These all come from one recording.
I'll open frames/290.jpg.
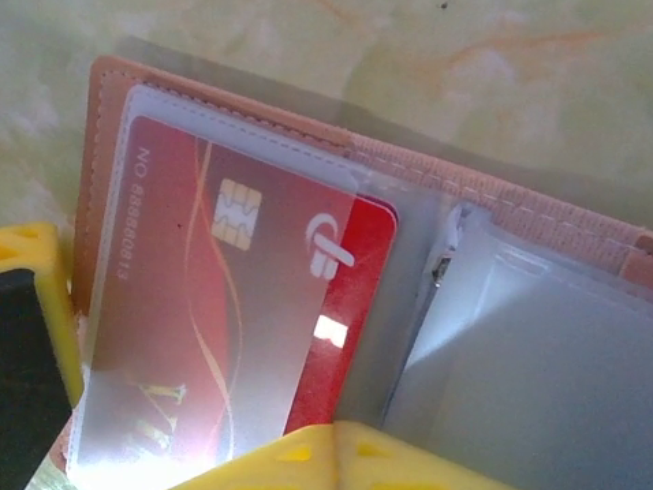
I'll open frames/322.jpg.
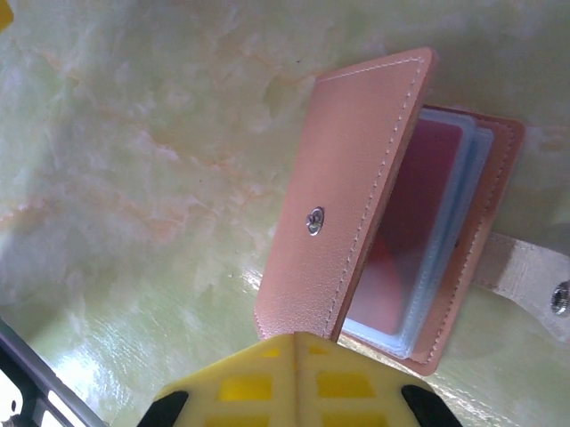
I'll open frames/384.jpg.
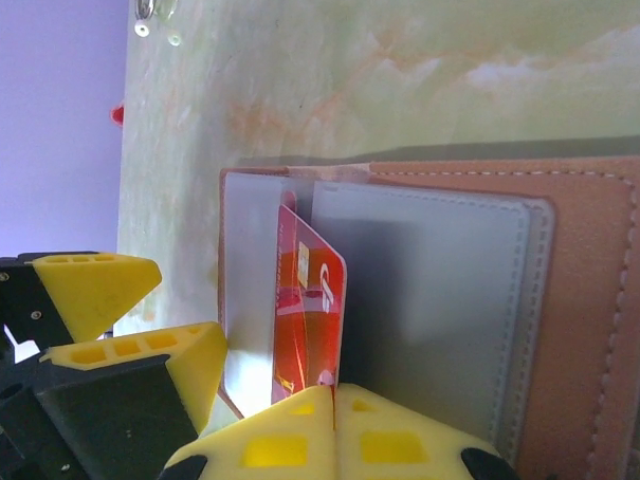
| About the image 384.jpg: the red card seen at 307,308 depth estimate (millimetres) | 109 |
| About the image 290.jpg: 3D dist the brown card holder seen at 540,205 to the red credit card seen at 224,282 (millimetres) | 55 |
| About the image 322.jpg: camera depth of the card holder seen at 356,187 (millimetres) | 113 |
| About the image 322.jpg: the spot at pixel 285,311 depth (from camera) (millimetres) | 133 |
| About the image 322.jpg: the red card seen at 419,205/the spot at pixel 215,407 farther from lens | red card seen at 419,205 |
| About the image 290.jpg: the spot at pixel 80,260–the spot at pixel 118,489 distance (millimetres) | 52 |
